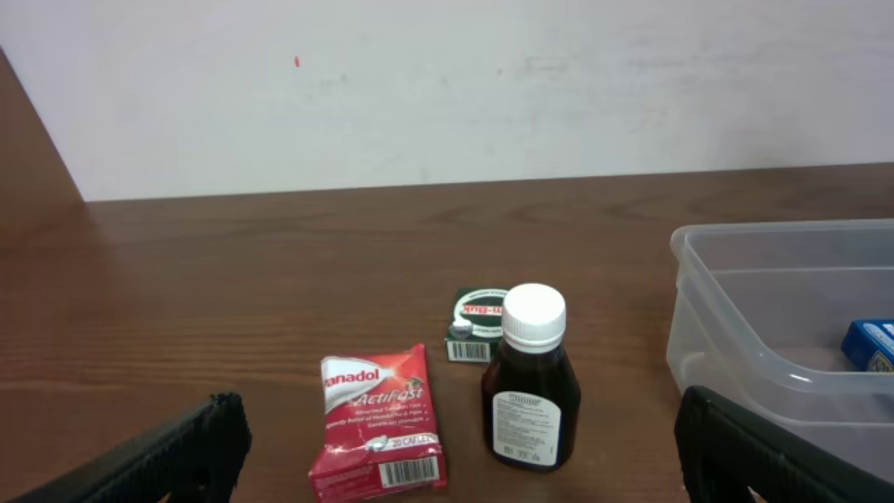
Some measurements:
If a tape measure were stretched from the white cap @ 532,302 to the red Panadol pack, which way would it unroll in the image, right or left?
left
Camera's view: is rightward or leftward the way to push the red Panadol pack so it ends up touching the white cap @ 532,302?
rightward
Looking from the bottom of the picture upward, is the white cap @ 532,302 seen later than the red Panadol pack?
yes
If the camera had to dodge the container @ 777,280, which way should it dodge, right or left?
left
